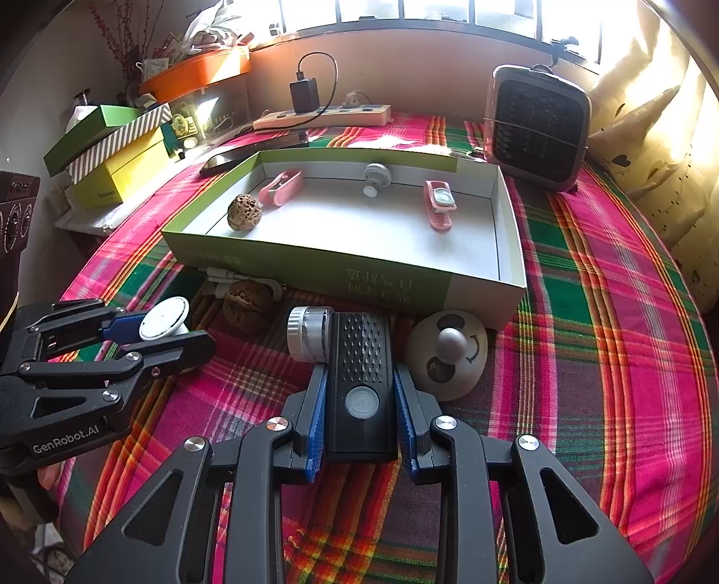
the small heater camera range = 0.192 meters
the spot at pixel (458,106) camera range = 0.425 meters
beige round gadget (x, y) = (447,353)
